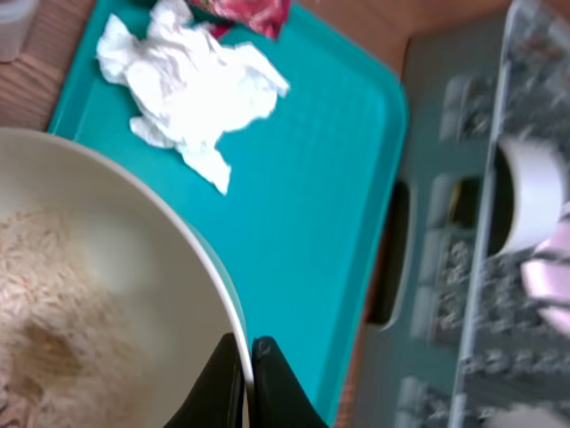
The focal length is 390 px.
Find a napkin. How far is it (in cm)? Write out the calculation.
Location: (206, 87)
Endpoints: (104, 33), (246, 125)
Apparent size = √((246 - 104)² + (125 - 33)²) = 169 px
True size ≈ 11.7 cm
Distance = focal length × true size / apparent size = 390 × 11.7 / 169 = 27.0 cm
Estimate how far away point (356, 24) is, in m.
0.39
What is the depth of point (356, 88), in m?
0.38
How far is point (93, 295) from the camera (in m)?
0.13
